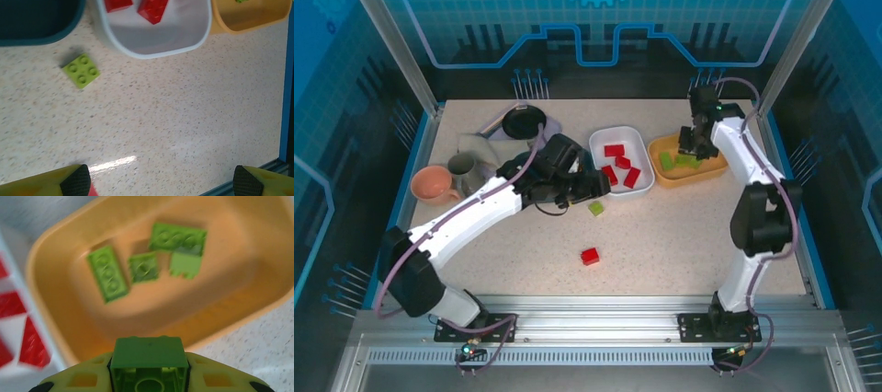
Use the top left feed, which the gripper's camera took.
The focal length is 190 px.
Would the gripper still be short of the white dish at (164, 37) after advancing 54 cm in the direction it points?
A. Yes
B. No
B
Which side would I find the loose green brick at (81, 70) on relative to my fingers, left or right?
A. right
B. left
B
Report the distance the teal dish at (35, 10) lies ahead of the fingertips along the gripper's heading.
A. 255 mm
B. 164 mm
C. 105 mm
B
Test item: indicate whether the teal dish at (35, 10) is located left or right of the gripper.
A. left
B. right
A
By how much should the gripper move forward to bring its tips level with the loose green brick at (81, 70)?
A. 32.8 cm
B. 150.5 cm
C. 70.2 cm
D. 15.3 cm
D
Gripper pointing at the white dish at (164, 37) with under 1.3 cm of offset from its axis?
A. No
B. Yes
A
